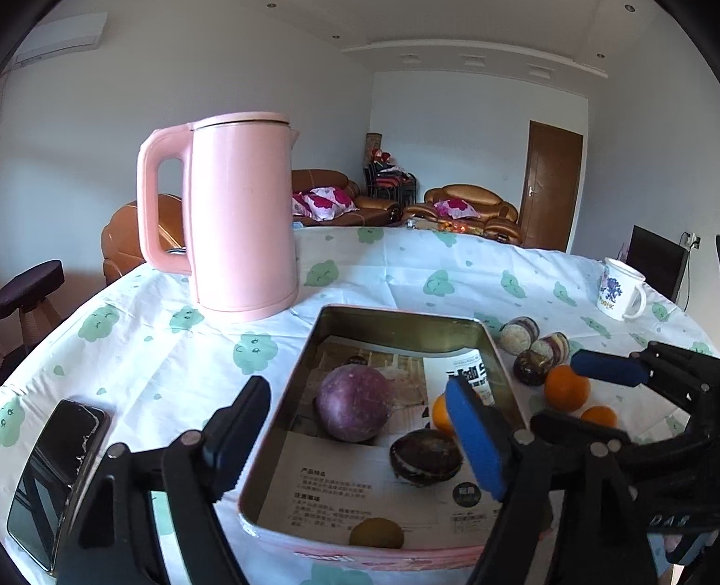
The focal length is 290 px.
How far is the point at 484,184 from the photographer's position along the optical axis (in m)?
3.792

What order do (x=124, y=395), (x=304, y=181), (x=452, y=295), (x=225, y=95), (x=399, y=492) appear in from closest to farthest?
(x=399, y=492), (x=124, y=395), (x=452, y=295), (x=225, y=95), (x=304, y=181)

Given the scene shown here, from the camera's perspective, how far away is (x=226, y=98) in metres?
2.014

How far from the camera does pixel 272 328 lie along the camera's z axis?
29.4 cm

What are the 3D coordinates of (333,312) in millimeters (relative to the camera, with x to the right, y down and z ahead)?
(-24, 18, 259)

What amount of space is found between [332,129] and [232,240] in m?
3.946

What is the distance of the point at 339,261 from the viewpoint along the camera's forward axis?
1.419 feet

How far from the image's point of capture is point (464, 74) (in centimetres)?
324.3

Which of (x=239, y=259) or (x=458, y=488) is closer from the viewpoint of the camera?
(x=458, y=488)

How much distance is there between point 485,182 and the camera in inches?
148.78

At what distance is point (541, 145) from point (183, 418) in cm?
471.6

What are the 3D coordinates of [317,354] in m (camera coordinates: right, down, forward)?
(-0.039, 0.056, 0.253)

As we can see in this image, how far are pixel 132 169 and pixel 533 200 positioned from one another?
15.759 feet

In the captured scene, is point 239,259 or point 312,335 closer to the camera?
point 312,335

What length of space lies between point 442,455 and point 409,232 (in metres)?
0.392

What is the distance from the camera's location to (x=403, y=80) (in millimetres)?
3707

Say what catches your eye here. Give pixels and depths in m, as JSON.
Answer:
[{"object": "kettle", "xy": [242, 216], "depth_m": 0.267}]

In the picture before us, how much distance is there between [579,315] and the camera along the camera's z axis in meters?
0.371
